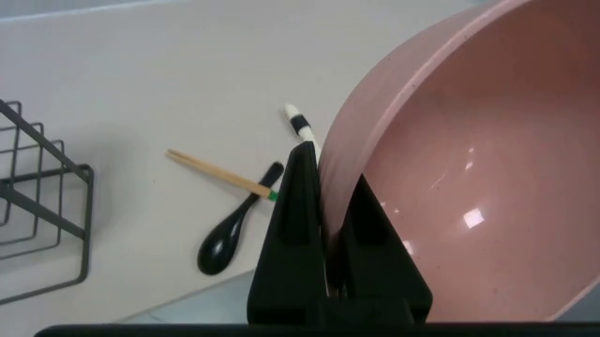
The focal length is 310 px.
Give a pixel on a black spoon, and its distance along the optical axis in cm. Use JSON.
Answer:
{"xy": [234, 233], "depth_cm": 34.8}

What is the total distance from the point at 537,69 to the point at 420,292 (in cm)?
11.0

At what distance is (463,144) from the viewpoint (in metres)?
0.15

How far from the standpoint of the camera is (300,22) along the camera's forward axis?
643 millimetres

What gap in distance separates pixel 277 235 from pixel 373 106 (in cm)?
4.1

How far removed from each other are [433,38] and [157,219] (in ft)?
1.22

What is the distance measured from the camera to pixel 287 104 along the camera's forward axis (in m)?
0.49

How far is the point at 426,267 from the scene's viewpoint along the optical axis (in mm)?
151

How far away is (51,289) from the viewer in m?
0.32

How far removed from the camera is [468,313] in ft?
0.46

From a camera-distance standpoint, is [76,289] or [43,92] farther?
[43,92]

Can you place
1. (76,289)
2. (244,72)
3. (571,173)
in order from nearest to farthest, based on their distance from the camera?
(571,173)
(76,289)
(244,72)

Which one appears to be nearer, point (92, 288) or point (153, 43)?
point (92, 288)

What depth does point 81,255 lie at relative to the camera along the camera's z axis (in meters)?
0.34

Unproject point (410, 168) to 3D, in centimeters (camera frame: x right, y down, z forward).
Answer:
(5.5, -0.2, 15.1)

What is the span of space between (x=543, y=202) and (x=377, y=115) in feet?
0.41

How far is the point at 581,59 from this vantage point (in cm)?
11.1

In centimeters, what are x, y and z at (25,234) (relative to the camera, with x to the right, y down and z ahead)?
(-31.3, 7.1, 35.2)
